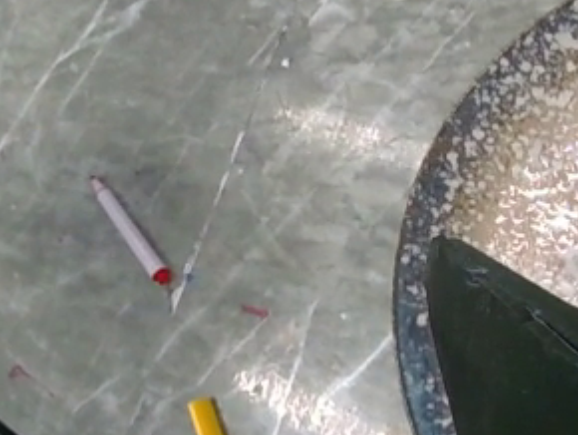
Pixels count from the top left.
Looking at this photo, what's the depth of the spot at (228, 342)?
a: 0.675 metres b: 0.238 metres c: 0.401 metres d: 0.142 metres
c

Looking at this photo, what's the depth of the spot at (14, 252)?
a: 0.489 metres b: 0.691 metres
a

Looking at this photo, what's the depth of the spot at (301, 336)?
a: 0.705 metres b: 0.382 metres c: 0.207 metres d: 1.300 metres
b

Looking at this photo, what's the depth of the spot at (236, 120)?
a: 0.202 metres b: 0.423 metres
b

